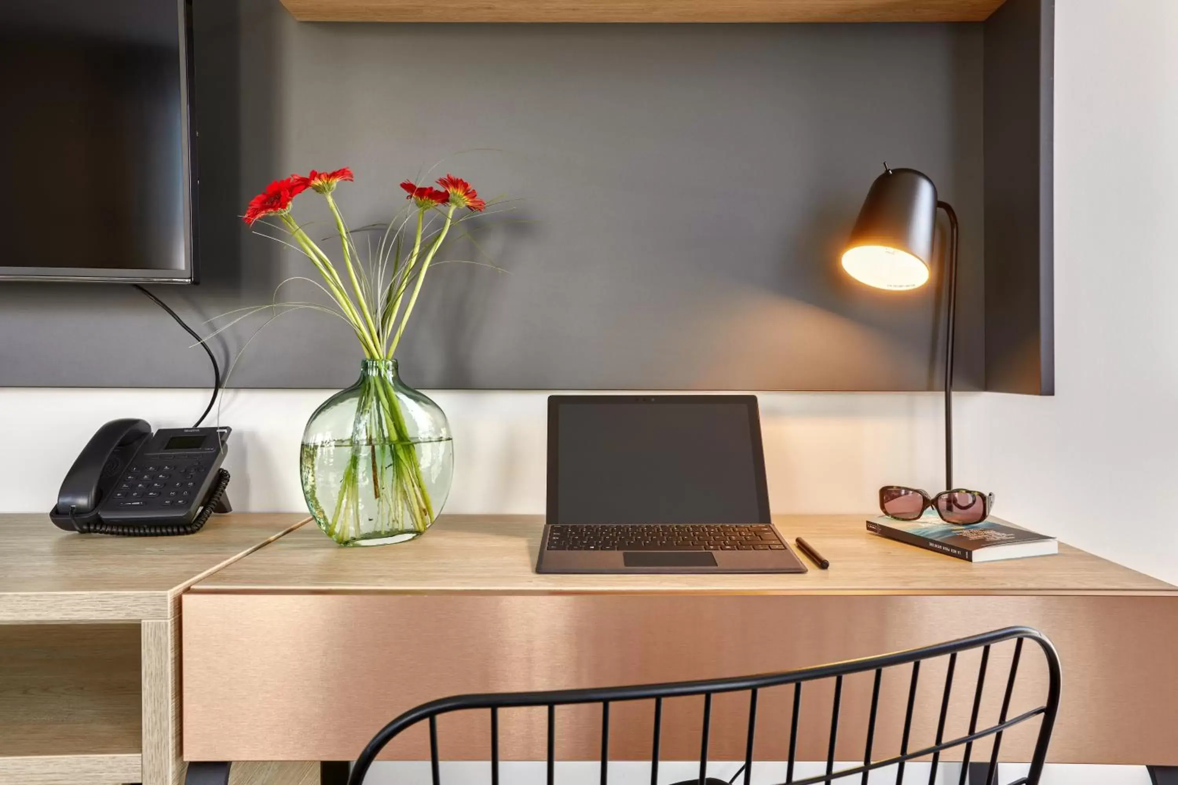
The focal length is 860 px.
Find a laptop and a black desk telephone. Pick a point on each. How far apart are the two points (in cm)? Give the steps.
Laptop: at (659, 487), depth ≈ 114.8 cm
Black desk telephone: at (144, 480), depth ≈ 114.1 cm
Difference across the image ≈ 68.5 cm
Depth difference = 114.8 - 114.1 = 0.7 cm
Straight-line distance = sqrt(difference across the image^2 + depth difference^2) = sqrt(68.5^2 + 0.7^2) = 68.5 cm
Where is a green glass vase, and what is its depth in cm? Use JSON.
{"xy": [376, 459], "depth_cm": 106.0}
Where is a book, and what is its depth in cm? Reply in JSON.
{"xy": [966, 538], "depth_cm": 103.0}
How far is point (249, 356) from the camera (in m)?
1.286
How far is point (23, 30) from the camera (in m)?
1.188
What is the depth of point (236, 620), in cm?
88.9
